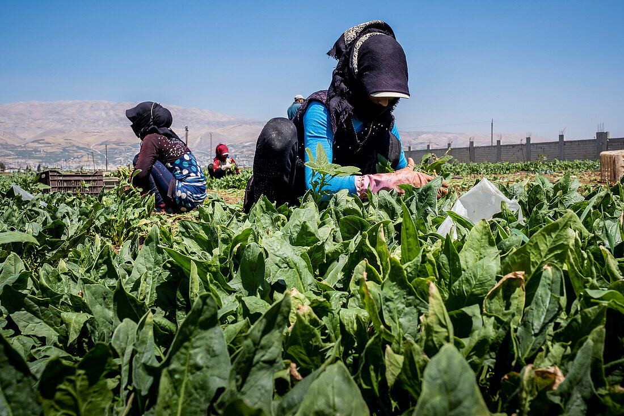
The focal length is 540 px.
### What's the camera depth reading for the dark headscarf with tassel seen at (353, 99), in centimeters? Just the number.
197

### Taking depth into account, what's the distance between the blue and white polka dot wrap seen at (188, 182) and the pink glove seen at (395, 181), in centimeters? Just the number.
235

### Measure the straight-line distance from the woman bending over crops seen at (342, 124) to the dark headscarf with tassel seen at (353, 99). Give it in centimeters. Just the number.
10

